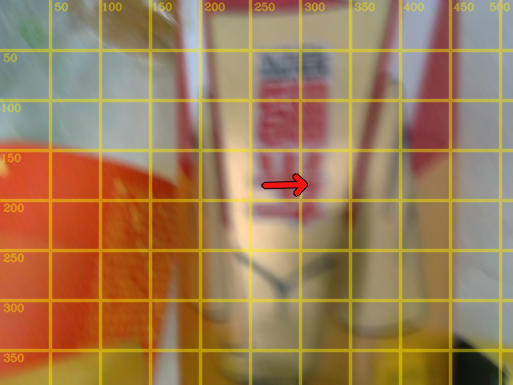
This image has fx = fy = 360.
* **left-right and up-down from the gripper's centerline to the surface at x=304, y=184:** Right by 0.1 centimeters and up by 5.0 centimeters
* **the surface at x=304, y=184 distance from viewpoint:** 6.4 centimeters
